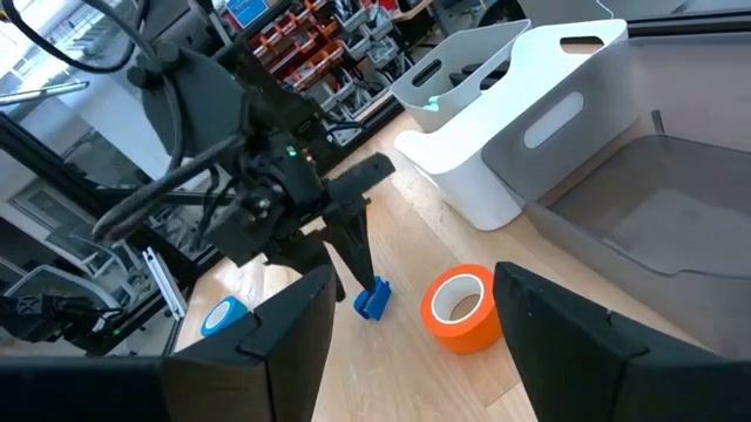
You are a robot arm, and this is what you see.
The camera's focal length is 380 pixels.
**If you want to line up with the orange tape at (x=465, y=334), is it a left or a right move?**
right

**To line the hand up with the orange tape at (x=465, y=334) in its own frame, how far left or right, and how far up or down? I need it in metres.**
0.049 m to the right; 0.110 m down

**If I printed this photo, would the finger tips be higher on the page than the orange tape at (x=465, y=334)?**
yes

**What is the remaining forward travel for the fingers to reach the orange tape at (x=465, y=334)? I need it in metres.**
about 0.113 m

